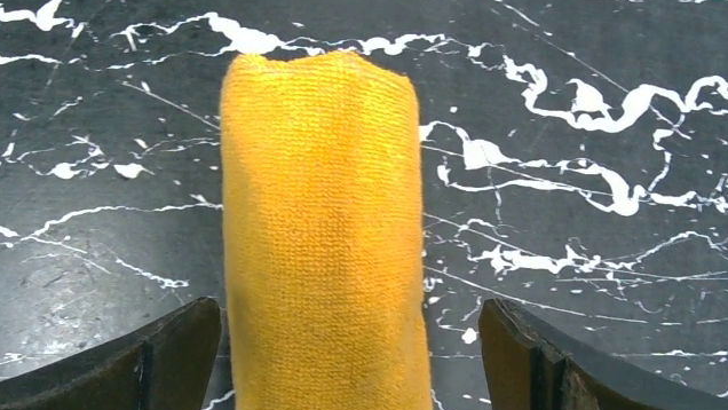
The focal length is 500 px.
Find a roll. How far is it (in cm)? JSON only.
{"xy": [324, 265], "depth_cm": 12.7}
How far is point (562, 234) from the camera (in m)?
0.229
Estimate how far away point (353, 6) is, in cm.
20.6
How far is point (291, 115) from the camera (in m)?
0.121
